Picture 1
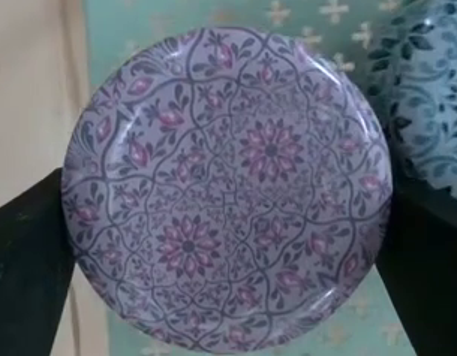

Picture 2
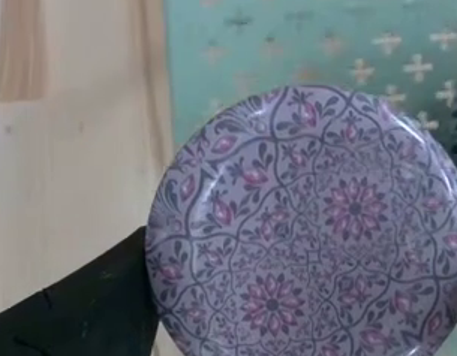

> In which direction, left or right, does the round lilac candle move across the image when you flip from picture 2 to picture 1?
Left
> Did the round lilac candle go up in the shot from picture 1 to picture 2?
No
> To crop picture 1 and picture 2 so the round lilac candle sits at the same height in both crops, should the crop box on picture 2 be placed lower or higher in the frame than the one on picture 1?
Lower
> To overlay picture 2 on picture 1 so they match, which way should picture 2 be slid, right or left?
Left
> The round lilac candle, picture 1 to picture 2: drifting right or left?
Right
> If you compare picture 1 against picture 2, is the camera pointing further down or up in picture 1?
Down
